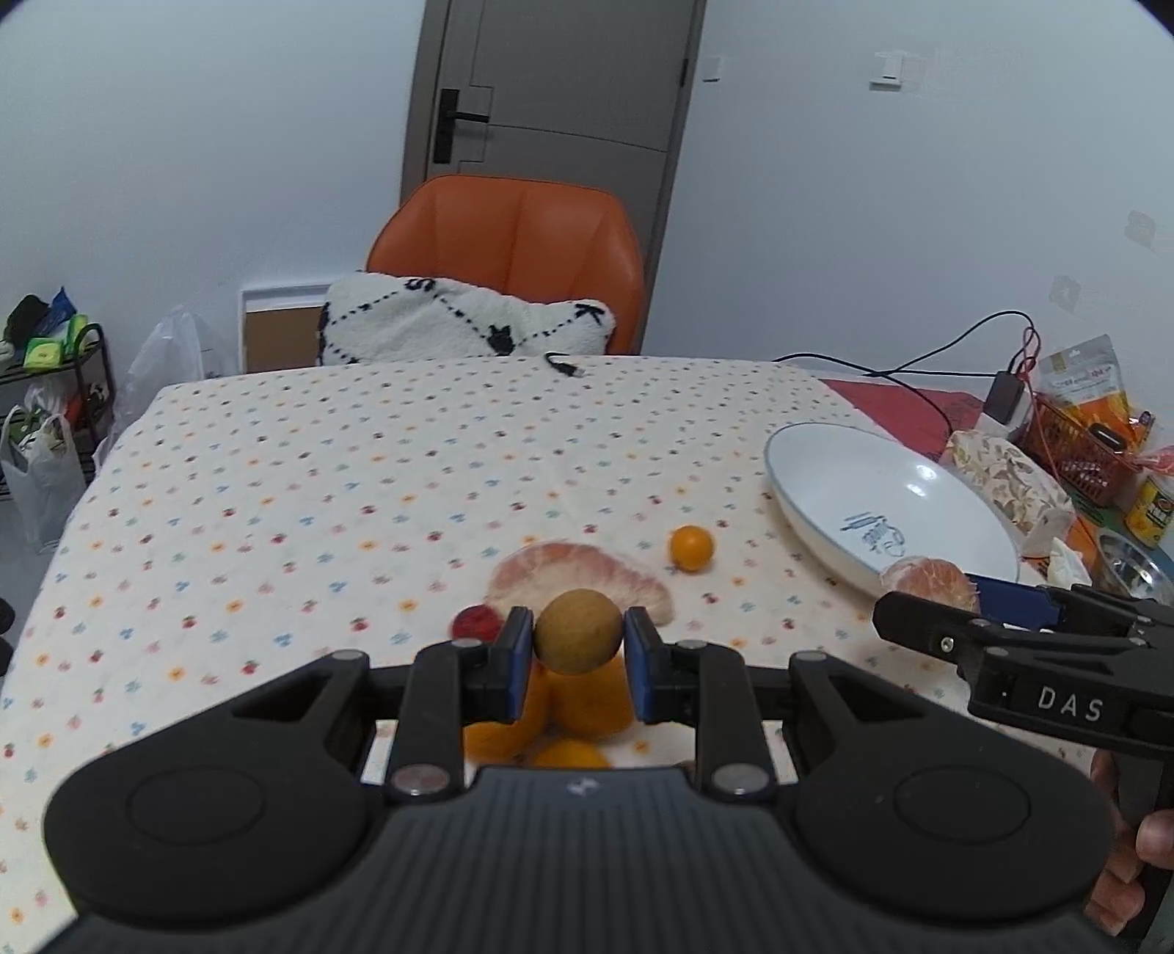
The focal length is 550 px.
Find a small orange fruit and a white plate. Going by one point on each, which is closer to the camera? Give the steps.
Small orange fruit: pixel (690, 544), depth ≈ 29.5 cm
White plate: pixel (866, 501), depth ≈ 38.5 cm
Compare the depths: 29.5 < 38.5
Closer to the camera: small orange fruit
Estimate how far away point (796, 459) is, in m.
0.384
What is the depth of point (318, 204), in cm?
131.7
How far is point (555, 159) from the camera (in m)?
1.491
